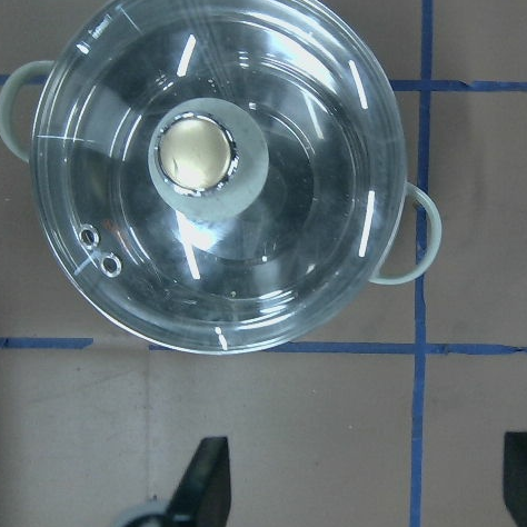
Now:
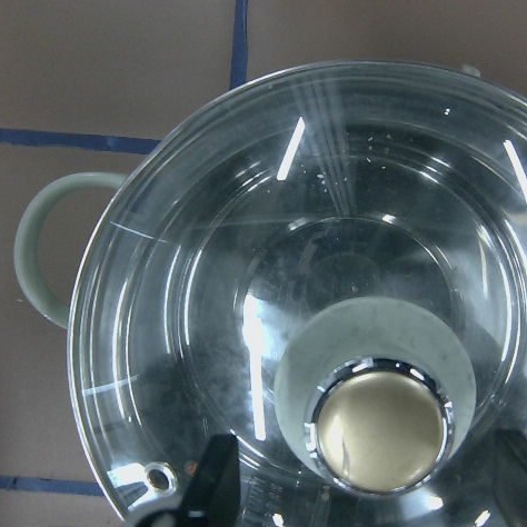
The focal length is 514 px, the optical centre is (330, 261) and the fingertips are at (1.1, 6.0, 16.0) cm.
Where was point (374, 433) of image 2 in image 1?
[190, 151]
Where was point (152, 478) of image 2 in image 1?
[84, 238]
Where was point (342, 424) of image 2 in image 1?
[174, 146]
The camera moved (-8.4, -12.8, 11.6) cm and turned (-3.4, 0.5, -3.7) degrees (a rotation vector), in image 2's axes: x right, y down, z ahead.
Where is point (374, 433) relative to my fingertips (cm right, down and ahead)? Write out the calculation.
In image 1: (190, 151)
Lens distortion: small
Without the rotation = (190, 151) rotated by (3.4, -0.5, 3.7) degrees = (192, 109)
Parallax in y = 109 − 433 = -324 px
Pixels from centre = 109 − 261 = -152 px
Depth = (focal length × move down − pixels from centre × move ahead) / parallax = (514 × (-12.8) − (-152) × 11.6) / (-324) = (-6579.2 − (-1763.2)) / (-324) = -4816 / (-324) = 14.9 cm
Right of the camera = (x − centre x) × depth / focal length = (374 − 330) × 14.9 / 514 = 1.3 cm
Down from the camera = (y − centre y) × depth / focal length = (433 − 261) × 14.9 / 514 = 5.0 cm
Offset = (right, down, depth) − fingertips = (1.3, 5.0, 14.9) − (1.1, 6.0, 16.0) = (0.2, -1.0, -1.1) cm
Would closing now pinch that exact spot? maybe
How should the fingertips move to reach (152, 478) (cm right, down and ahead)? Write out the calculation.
In image 1: (84, 238)
Lens distortion: small
Without the rotation = (84, 238) rotated by (3.4, -0.5, 3.7) degrees = (80, 191)
Parallax in y = 191 − 478 = -287 px
Pixels from centre = 191 − 261 = -70 px
Depth = (focal length × move down − pixels from centre × move ahead) / parallax = (514 × (-12.8) − (-70) × 11.6) / (-287) = (-6579.2 − (-812)) / (-287) = -5767.2 / (-287) = 20.1 cm
Right of the camera = (x − centre x) × depth / focal length = (152 − 330) × 20.1 / 514 = -7.0 cm
Down from the camera = (y − centre y) × depth / focal length = (478 − 261) × 20.1 / 514 = 8.5 cm
Offset = (right, down, depth) − fingertips = (-7.0, 8.5, 20.1) − (1.1, 6.0, 16.0) = (-8.1, 2.5, 4.1) cm
Would closing now pinch that exact spot? no
